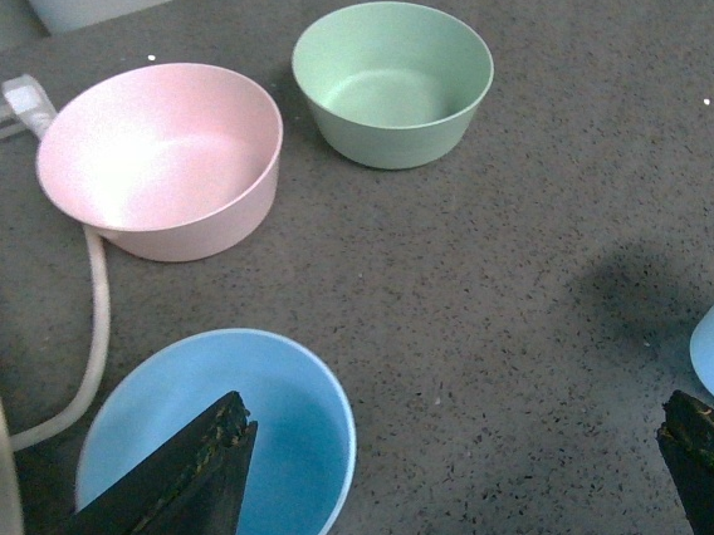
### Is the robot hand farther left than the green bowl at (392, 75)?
no

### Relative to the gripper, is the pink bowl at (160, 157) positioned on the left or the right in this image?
left

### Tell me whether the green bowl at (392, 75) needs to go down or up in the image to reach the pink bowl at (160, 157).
down

